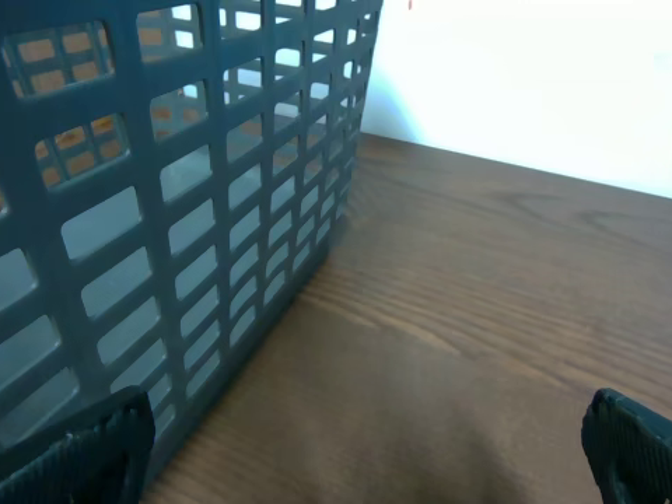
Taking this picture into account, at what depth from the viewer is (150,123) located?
0.459 feet

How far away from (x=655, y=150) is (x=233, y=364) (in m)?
0.528

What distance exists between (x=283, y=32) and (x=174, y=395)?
16.8cm

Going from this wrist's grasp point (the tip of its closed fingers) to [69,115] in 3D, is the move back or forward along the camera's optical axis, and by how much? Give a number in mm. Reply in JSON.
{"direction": "forward", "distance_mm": 19}

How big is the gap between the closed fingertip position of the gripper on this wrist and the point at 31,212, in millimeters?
91

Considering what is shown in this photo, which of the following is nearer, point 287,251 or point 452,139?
point 287,251

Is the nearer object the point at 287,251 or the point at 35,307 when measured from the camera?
the point at 35,307

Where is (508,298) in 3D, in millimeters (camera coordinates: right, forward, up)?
(144, 369, -39)

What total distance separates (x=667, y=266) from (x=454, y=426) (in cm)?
29.8

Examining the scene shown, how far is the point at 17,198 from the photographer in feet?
0.355

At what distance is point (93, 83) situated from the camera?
4.62 inches

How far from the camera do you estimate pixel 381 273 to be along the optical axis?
15.41 inches

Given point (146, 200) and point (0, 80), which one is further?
point (146, 200)

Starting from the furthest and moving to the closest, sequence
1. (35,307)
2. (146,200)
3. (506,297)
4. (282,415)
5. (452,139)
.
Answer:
(452,139), (506,297), (282,415), (146,200), (35,307)

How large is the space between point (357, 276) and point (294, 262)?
0.092 m

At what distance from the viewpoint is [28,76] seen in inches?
12.80

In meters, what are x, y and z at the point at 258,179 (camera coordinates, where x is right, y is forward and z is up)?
(-0.038, 0.227, 0.036)

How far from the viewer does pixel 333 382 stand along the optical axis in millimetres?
296

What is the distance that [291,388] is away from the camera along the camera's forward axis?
11.51 inches

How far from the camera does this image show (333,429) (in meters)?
0.270

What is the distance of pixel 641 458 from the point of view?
0.239ft

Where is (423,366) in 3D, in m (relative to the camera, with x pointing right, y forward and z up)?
(0.061, 0.310, -0.079)

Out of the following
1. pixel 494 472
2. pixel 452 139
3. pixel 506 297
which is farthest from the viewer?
pixel 452 139

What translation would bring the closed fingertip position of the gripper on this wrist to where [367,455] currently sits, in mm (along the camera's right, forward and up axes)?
(13, 161, -81)

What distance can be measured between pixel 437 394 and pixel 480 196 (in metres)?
0.287

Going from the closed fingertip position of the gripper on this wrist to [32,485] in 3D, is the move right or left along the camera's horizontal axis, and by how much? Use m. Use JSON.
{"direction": "left", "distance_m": 0.050}

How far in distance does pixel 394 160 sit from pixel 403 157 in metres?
0.015
